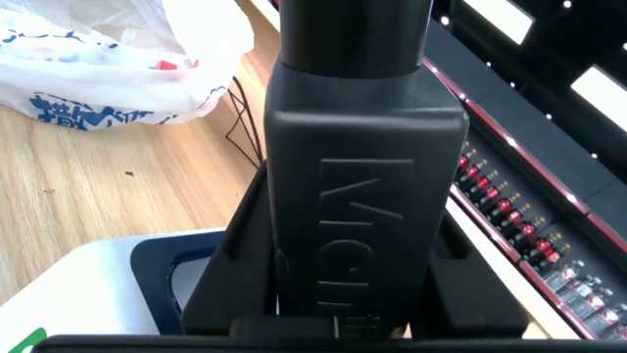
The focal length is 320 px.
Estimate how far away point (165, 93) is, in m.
0.230
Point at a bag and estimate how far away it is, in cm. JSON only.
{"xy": [112, 63], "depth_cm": 19.0}
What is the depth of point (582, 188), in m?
1.699
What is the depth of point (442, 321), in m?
0.067
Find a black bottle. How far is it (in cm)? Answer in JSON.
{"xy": [366, 119], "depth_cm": 5.6}
